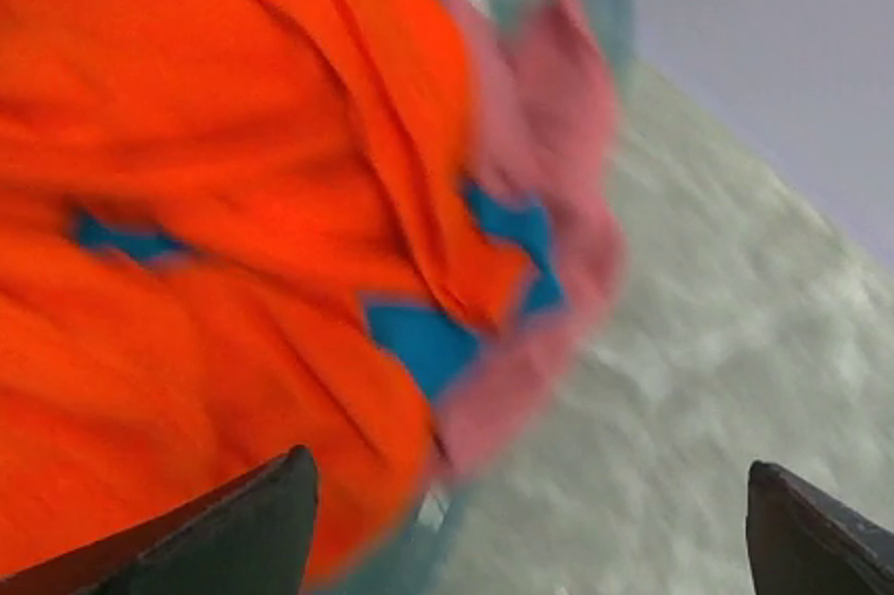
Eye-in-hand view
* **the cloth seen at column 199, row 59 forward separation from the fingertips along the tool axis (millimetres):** 120
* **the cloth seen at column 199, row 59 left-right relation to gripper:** left
